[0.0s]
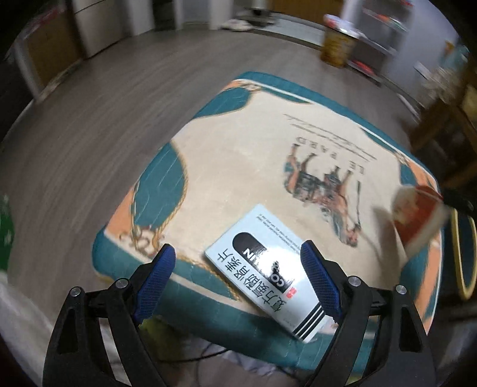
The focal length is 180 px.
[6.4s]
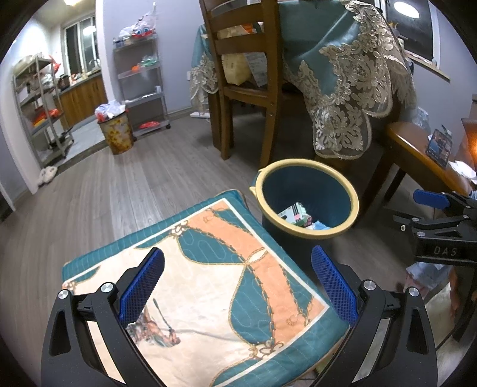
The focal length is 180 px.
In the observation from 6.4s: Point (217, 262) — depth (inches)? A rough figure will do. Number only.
13
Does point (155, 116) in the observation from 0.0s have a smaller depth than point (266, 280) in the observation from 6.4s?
no
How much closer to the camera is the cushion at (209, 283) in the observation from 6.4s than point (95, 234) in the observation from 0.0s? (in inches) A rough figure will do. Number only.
3
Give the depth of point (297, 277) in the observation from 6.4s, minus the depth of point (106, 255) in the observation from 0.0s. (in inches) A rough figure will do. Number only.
6
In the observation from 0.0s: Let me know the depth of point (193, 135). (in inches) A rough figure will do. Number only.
9
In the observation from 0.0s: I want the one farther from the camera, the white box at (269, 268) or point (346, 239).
point (346, 239)
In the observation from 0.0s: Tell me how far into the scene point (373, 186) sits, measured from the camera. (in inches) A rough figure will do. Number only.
8
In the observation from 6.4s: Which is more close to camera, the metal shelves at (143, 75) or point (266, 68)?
point (266, 68)
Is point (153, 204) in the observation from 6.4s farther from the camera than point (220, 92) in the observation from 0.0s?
yes
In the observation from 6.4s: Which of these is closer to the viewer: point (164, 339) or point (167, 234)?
point (164, 339)
